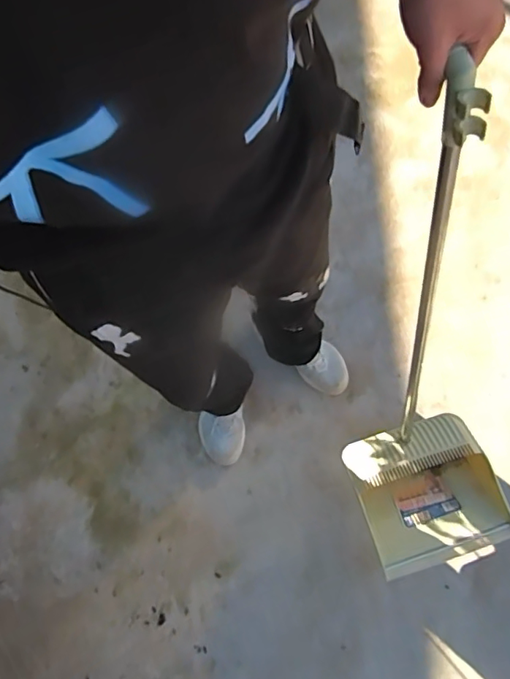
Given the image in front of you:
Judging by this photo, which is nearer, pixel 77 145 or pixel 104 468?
pixel 77 145

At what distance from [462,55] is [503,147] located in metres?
1.118

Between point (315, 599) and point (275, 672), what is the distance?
16.1 cm

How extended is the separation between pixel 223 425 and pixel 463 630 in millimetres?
658

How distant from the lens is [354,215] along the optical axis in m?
1.304

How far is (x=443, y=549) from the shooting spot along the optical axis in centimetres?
92.6

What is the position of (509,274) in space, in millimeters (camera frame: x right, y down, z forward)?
(639, -162, 1297)

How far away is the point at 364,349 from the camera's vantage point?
1.237m

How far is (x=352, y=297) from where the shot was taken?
4.120ft

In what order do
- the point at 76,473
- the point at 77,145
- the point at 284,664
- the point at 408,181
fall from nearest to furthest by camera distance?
1. the point at 77,145
2. the point at 284,664
3. the point at 76,473
4. the point at 408,181

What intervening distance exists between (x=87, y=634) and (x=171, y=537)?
0.259 m

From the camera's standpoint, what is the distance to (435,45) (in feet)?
1.344

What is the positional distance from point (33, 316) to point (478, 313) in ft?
3.608

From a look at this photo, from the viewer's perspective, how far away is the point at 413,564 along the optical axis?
0.921 meters

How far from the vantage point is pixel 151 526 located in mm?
1152

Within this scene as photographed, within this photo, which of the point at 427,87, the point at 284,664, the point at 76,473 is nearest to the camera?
the point at 427,87

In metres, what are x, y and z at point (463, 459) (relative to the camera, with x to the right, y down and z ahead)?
(0.402, 0.232, 0.996)

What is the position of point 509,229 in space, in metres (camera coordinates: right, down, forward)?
(0.660, -0.285, 1.338)

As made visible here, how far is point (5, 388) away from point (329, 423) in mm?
786

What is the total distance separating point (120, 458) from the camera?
3.918ft

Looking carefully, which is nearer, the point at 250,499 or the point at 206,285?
the point at 206,285

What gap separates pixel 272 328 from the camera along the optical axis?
3.572 feet
